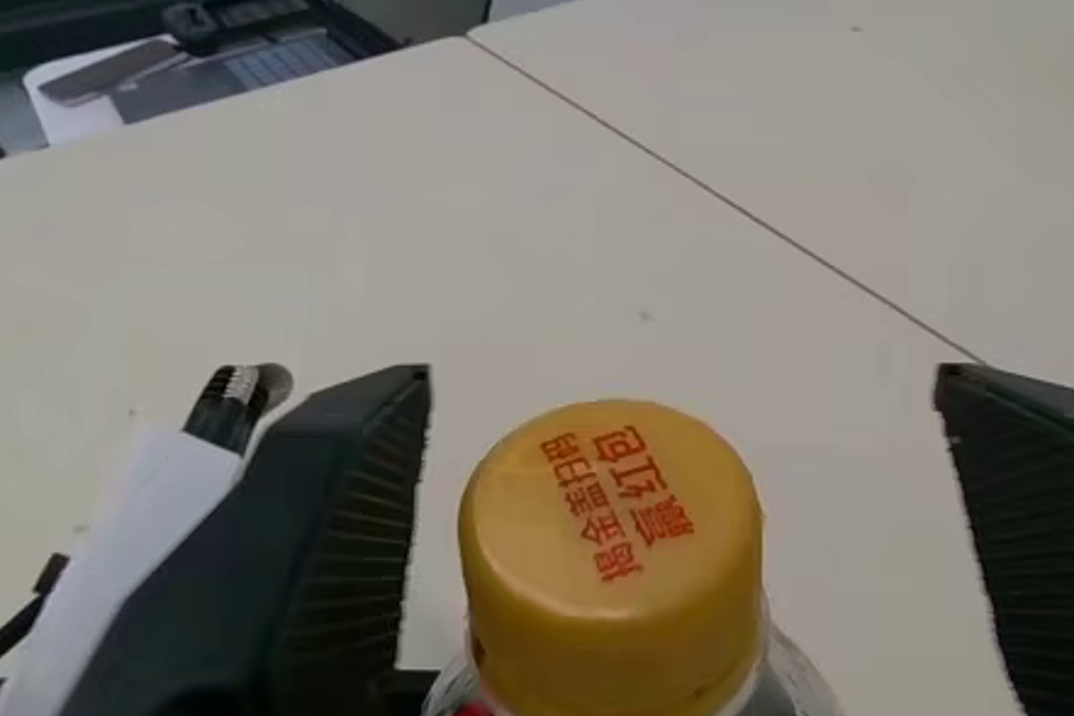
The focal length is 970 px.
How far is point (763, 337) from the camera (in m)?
0.364
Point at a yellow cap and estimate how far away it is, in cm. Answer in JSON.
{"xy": [610, 512], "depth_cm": 8.7}
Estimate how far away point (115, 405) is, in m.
0.353
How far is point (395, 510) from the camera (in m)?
0.081
